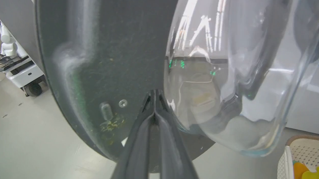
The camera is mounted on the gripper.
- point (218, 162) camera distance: 50.6 cm
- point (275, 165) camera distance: 44.0 cm
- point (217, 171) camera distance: 48.2 cm
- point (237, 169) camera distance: 46.8 cm
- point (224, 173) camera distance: 47.1 cm
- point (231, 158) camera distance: 50.1 cm
